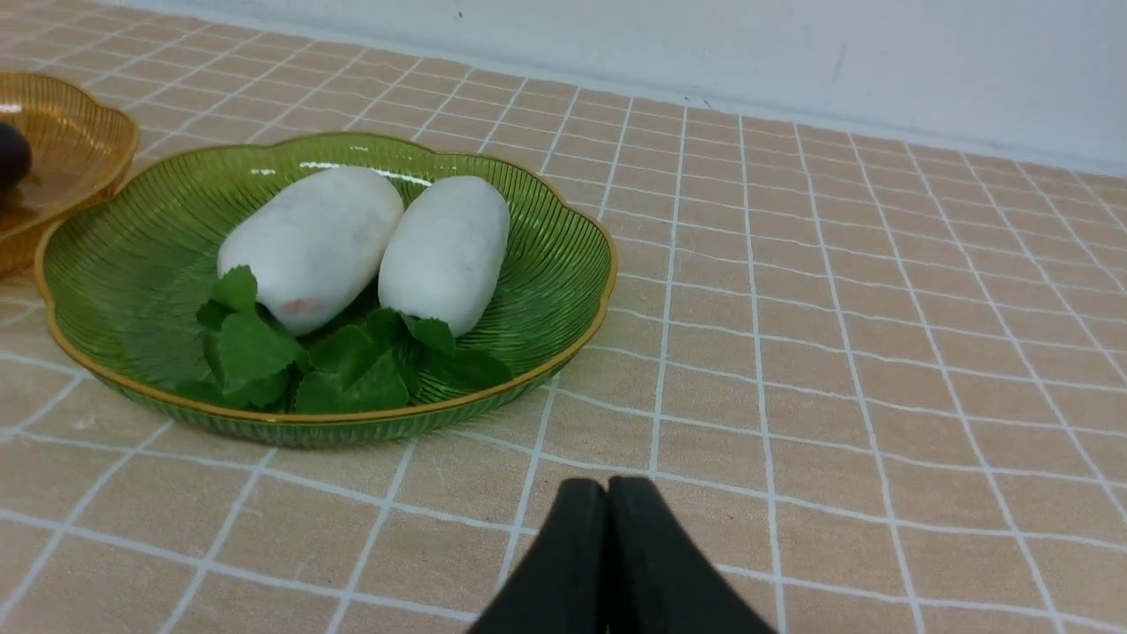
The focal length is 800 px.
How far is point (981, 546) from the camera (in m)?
0.317
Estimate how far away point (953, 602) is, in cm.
29.2
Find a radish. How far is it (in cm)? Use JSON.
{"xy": [444, 256], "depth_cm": 35.4}
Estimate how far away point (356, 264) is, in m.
0.362
